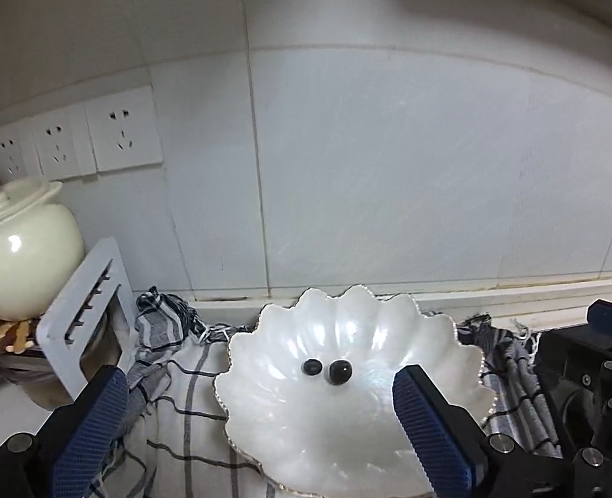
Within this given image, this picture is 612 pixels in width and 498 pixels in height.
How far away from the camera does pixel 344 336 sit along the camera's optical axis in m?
0.450

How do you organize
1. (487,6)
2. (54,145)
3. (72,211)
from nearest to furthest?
1. (487,6)
2. (54,145)
3. (72,211)

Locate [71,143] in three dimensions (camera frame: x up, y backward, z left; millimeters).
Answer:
(132, -355, 275)

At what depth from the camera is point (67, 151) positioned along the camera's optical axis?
35.9 centimetres

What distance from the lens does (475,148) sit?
394 millimetres

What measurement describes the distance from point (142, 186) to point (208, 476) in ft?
1.097

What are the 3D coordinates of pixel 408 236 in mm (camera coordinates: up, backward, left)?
(17, -451, -131)

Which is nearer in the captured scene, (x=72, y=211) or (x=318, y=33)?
(x=318, y=33)

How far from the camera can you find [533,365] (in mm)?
361

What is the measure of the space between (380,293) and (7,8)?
628mm

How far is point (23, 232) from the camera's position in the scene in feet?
0.903

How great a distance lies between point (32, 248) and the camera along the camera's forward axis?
28.3 cm

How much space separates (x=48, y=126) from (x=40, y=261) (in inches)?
6.96

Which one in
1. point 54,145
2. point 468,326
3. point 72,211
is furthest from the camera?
point 468,326

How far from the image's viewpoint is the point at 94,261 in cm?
34.6

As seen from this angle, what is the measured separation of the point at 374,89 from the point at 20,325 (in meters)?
0.462

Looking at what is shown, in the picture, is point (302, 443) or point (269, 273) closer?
point (302, 443)

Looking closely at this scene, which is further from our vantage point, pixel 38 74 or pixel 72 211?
pixel 72 211

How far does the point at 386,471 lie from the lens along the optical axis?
0.993 feet

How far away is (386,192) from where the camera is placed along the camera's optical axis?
1.376ft

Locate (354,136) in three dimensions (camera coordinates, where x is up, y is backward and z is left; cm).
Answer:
(12.3, -38.5, -5.5)

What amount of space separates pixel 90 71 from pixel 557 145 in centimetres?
58.4

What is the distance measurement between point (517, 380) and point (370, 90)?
1.206 feet
